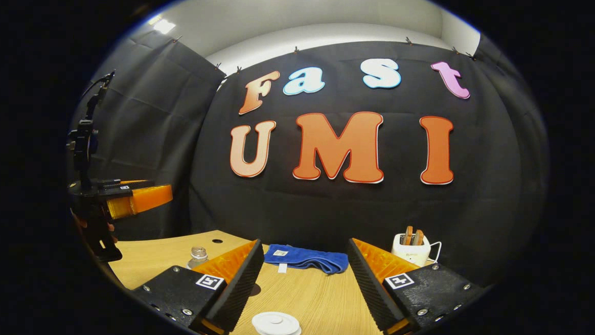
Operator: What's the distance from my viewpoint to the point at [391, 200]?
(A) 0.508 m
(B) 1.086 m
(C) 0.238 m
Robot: A
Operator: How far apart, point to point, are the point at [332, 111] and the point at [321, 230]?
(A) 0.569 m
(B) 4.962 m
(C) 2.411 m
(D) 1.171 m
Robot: A
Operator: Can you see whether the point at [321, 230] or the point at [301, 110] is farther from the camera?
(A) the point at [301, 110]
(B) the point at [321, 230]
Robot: A
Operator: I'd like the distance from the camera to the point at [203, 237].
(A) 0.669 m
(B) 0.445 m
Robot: A
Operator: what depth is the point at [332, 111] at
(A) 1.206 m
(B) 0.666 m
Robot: B
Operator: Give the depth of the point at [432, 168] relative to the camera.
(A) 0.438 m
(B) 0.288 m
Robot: A
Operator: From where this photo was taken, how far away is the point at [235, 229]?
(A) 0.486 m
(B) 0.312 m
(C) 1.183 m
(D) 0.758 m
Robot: D
